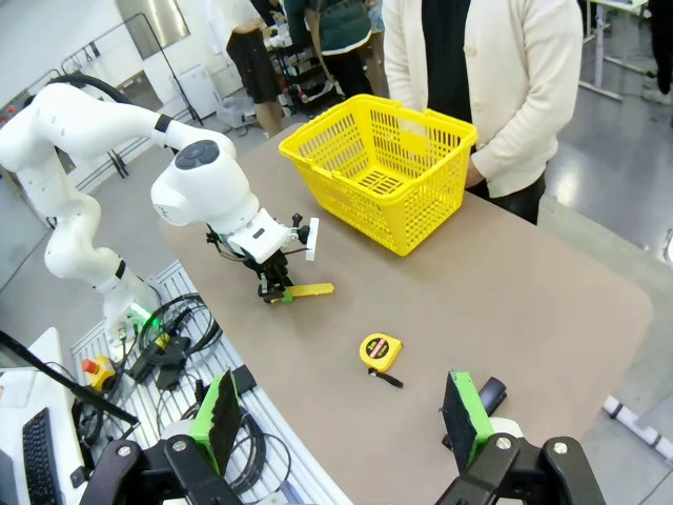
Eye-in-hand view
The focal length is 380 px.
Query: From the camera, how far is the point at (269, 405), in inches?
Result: 30.2
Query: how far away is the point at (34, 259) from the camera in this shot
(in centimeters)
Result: 333.8
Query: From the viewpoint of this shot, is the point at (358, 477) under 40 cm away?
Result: no
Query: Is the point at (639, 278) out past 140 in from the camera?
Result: no
